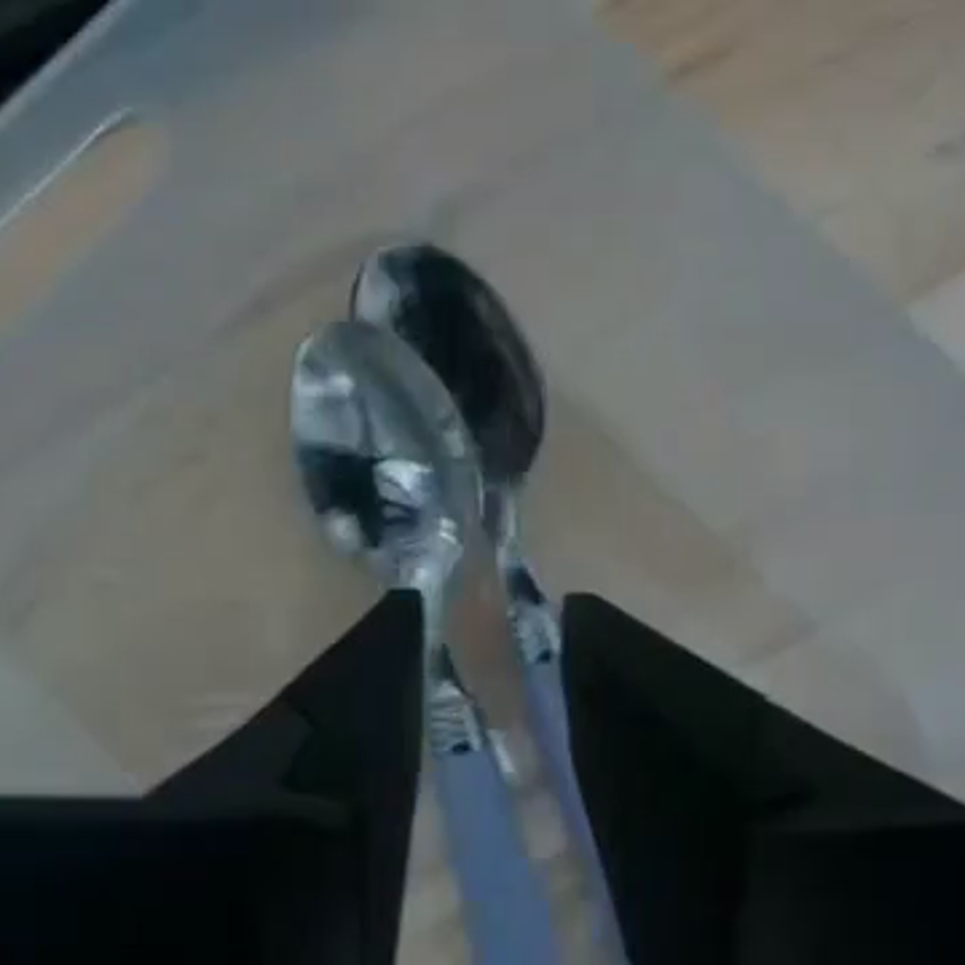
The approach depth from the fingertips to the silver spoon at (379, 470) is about 0.036 metres.
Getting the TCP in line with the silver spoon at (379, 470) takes 0.018 metres left and 0.011 metres up.
